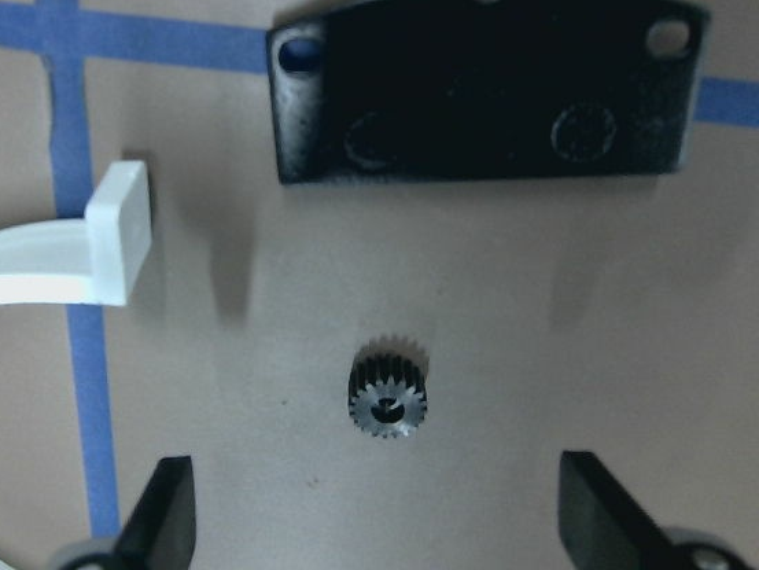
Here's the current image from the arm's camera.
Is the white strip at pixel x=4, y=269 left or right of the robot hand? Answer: Left.
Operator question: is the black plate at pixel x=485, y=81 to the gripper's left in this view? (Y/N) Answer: N.
